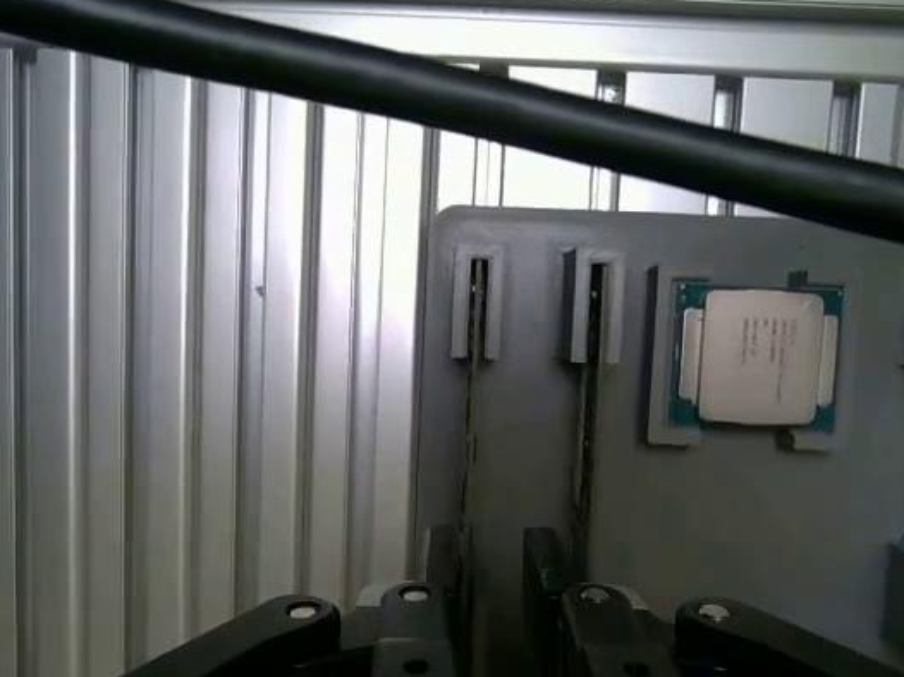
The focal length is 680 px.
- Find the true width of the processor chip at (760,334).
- Just about 3.9 cm.
